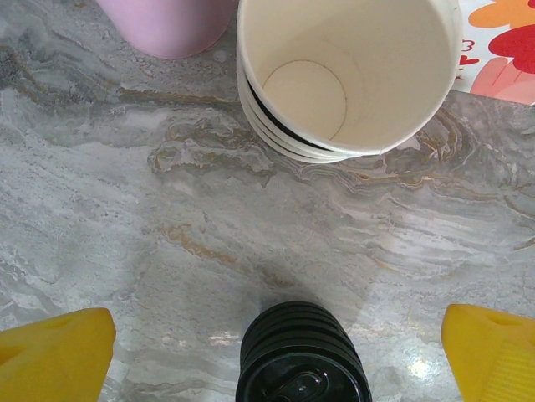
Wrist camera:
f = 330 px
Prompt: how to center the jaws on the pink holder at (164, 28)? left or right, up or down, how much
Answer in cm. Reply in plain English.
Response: 8 cm to the left and 8 cm up in the gripper frame.

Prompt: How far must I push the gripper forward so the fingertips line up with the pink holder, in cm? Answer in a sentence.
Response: The pink holder is 18 cm ahead.

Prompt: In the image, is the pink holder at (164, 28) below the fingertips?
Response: No.

